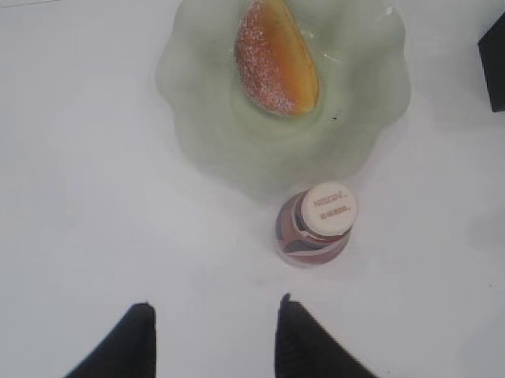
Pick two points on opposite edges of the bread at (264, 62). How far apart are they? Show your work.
Real size ≈ 6.1 cm
Edge pixels: (239, 73), (305, 46)
Size in pixels = sqrt((305 - 239)^2 + (73 - 46)^2) = 71 px
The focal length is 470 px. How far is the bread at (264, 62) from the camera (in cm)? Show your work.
Distance = focal length * real size / size in pixels = 470 * 6.1 / 71 = 40.4 cm
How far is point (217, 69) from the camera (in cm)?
46.2
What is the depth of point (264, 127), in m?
0.455
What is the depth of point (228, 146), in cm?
44.1
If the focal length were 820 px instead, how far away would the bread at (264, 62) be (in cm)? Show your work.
Distance = focal length * real size / size in pixels = 820 * 6.1 / 71 = 70.5 cm
